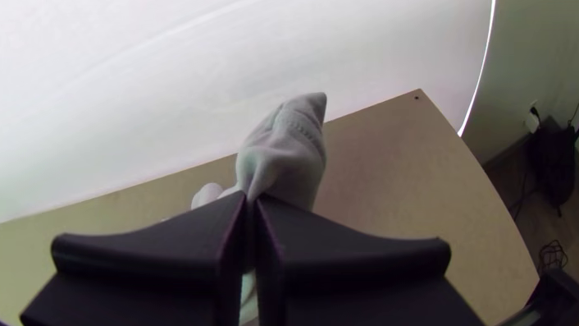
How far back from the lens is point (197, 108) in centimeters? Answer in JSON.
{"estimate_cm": 42.6}

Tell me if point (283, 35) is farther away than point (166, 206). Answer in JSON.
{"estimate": false}

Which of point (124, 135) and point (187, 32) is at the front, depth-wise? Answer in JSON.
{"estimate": "point (187, 32)"}

